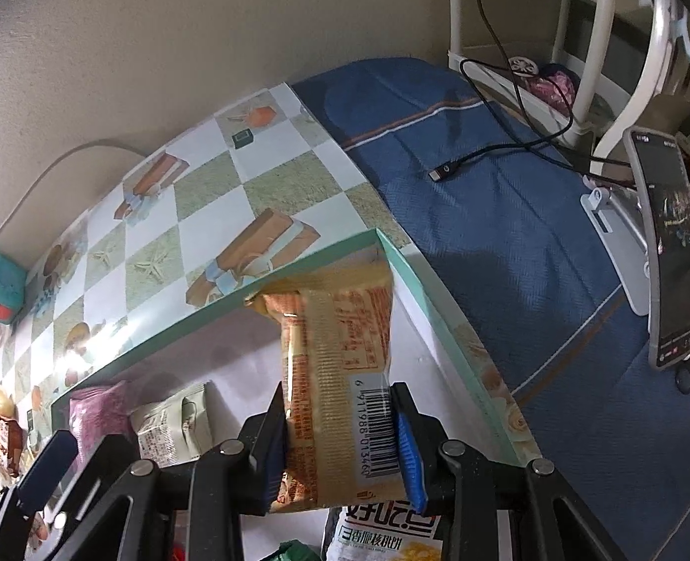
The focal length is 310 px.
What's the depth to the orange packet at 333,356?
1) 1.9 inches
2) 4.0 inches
2
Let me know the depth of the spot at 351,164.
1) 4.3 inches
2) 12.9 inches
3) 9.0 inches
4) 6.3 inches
3
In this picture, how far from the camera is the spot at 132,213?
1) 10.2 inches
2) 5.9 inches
1
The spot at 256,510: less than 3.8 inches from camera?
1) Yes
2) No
1
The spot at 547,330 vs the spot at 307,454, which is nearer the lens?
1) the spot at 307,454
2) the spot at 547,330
1
